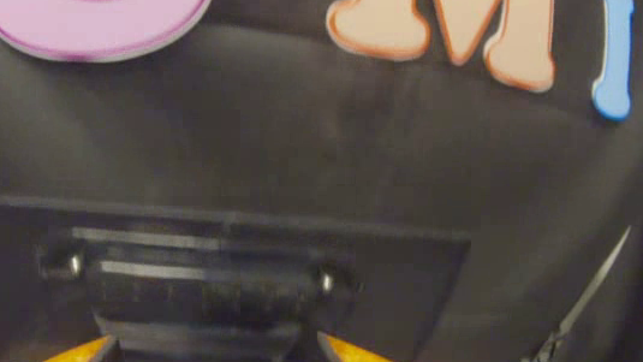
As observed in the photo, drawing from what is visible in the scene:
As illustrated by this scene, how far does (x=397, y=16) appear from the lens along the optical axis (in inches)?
14.84

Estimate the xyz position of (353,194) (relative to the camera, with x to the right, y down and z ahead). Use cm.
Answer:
(3.8, 1.7, 45.1)

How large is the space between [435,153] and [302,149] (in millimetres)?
164

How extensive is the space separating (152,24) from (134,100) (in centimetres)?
8.9

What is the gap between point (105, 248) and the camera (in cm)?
19.0

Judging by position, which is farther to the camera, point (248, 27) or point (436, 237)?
point (248, 27)

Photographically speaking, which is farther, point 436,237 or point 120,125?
point 120,125

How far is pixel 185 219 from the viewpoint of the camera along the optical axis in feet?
0.649

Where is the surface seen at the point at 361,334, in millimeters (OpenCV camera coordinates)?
(33, 125, 264)

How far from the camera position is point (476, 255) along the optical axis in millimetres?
560

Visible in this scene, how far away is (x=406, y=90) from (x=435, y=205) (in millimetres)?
173

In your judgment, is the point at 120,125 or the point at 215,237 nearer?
the point at 215,237

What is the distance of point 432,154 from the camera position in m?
0.458

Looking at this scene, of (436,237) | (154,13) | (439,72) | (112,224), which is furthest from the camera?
(439,72)

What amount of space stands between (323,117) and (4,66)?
34.9 centimetres

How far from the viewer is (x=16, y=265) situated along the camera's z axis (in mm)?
179

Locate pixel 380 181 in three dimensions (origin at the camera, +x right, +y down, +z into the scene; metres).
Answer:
(0.069, 0.000, 0.453)

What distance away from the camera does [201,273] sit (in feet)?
0.683

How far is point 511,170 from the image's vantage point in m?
0.511

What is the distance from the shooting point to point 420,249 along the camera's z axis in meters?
0.248

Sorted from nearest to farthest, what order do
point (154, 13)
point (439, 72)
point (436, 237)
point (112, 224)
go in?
1. point (112, 224)
2. point (436, 237)
3. point (154, 13)
4. point (439, 72)

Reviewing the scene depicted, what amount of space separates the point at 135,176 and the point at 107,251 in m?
0.207

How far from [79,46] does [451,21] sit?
39.4 cm
